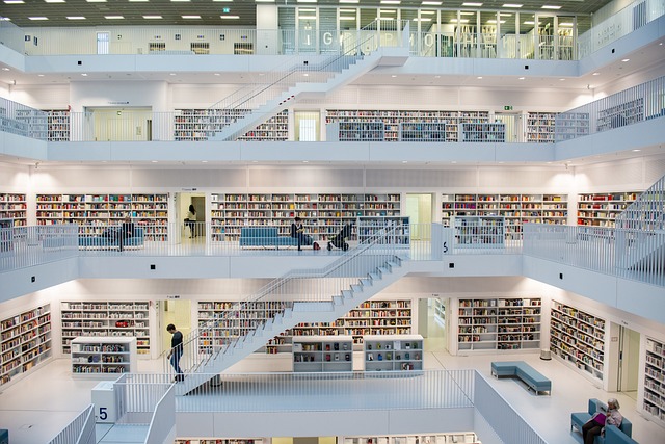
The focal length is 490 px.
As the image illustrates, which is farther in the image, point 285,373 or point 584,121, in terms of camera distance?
point 584,121

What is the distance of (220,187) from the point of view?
14.5 meters

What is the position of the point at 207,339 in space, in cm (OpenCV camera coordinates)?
(-328, 307, 1294)

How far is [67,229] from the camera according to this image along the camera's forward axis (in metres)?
11.4

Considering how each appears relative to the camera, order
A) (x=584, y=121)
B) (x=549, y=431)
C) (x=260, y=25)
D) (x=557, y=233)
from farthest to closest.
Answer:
(x=260, y=25)
(x=584, y=121)
(x=557, y=233)
(x=549, y=431)

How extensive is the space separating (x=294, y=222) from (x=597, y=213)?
28.1 ft

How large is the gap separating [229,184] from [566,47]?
1075 centimetres

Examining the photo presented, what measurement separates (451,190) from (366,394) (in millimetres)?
6963

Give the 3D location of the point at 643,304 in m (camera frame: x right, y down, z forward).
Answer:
(4.68, 1.23, 7.43)

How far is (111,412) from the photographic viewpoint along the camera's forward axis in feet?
28.3

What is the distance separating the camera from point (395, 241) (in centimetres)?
1120

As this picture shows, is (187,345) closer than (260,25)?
Yes

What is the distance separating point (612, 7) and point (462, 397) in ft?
40.5

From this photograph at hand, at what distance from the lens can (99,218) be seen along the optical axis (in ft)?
47.2

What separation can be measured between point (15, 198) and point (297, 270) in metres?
8.59

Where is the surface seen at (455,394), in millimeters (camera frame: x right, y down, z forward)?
(2490, 3488, 10000)

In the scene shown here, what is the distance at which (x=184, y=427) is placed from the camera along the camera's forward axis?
956 cm

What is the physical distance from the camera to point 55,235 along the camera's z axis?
11.1 m

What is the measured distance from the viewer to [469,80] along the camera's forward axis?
1449 cm

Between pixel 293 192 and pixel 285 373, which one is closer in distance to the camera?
pixel 285 373

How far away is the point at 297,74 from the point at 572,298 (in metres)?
9.52

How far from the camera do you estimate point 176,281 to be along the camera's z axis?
13.3 m

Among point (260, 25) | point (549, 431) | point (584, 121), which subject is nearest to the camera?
point (549, 431)
